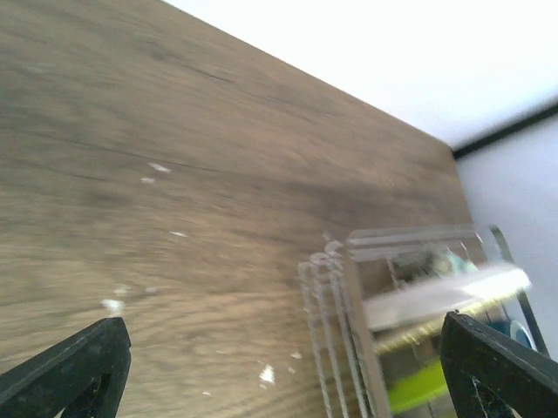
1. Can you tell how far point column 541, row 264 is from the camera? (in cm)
72.2
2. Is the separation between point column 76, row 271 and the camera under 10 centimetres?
No
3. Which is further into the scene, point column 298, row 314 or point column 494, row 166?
point column 494, row 166
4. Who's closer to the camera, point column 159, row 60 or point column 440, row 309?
point column 440, row 309
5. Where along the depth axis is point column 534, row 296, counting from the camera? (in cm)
72.4
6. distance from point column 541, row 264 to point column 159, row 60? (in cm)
82.3
